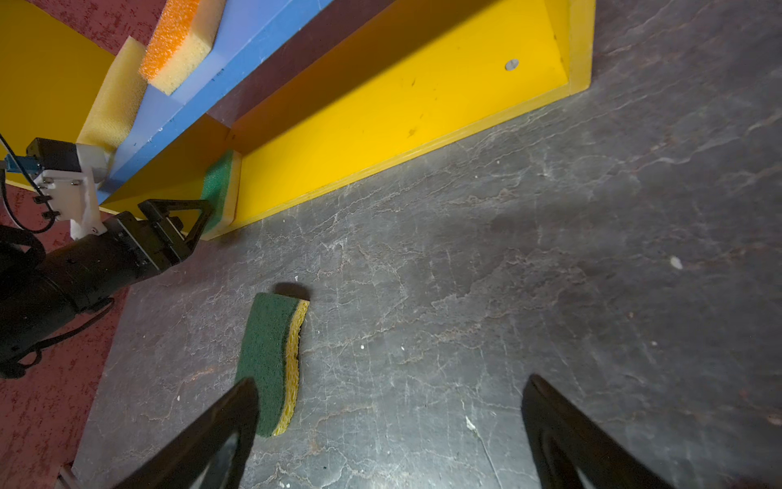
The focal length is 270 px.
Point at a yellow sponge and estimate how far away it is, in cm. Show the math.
Pixel: (120, 94)
Opposite edges: (98, 145), (143, 46)
Apparent size = √((143 - 98)² + (145 - 46)²) = 109 px
Physical size ≈ 11.5 cm
Depth = focal length · physical size / apparent size = 270 · 11.5 / 109 = 28.5 cm
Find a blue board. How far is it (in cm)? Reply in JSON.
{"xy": [259, 24], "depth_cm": 15.4}
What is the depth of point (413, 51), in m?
0.275
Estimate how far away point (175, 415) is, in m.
0.354
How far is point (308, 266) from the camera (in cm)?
29.5
